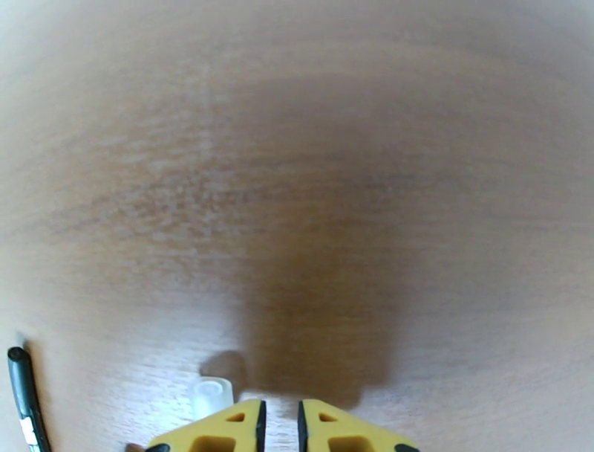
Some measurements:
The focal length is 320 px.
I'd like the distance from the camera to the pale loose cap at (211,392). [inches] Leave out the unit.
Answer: 4
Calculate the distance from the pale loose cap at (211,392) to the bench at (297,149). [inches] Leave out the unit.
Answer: 3
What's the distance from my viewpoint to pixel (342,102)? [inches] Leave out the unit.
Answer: 3
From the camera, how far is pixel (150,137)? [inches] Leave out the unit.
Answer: 4
